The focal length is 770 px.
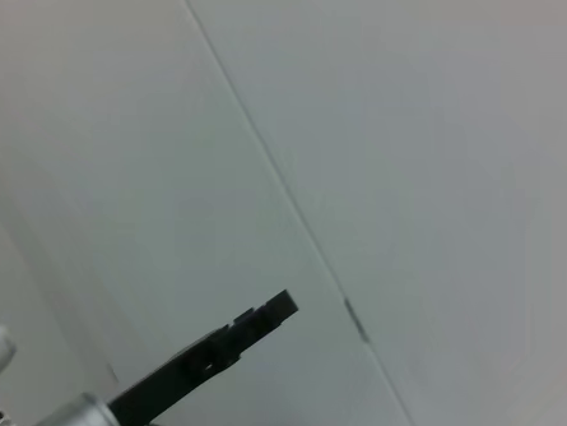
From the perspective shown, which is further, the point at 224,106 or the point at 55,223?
the point at 55,223

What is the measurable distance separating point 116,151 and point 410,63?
393mm

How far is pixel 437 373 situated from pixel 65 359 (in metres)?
0.613

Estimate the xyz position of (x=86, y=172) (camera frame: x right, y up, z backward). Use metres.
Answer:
(-0.230, 0.047, -0.898)

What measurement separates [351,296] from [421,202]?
136 mm

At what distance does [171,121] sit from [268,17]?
0.173 m

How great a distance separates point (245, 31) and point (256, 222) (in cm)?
17.9

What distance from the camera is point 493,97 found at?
520 mm

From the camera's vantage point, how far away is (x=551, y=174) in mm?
513

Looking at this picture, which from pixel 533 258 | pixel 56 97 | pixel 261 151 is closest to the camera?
pixel 533 258

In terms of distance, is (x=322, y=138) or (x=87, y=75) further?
(x=87, y=75)

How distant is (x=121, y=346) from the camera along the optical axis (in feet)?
3.339

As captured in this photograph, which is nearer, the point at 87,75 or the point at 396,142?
the point at 396,142

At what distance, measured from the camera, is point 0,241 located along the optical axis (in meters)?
1.052

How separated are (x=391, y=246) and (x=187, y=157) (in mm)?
236

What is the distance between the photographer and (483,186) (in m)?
0.552

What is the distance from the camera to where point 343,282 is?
69.2cm

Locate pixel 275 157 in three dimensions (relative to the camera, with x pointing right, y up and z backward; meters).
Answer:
(-0.007, 0.049, -0.685)

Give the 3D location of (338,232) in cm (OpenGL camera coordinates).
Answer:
(4.8, -1.7, -67.0)

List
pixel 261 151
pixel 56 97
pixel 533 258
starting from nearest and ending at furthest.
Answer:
pixel 533 258
pixel 261 151
pixel 56 97

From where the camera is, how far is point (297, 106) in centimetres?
64.2

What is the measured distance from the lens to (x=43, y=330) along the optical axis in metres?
1.068

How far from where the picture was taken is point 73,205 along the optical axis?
950 millimetres
